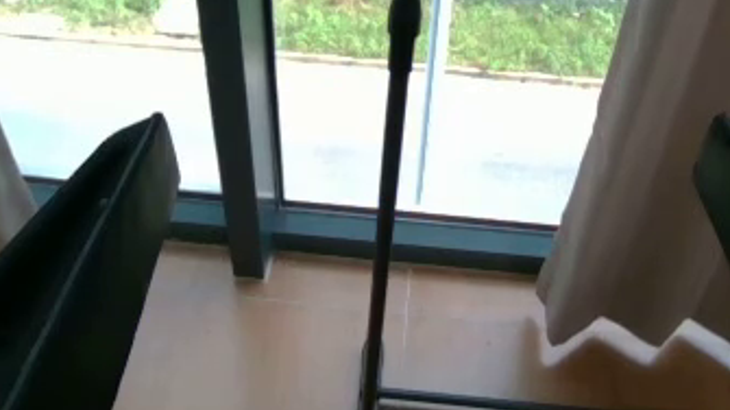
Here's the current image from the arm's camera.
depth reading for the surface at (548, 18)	1.16 m
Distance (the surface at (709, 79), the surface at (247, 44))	0.68 m
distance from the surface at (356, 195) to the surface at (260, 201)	0.25 m
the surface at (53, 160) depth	1.50 m
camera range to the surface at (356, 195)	1.51 m
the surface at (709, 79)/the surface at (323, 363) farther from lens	The surface at (323, 363)
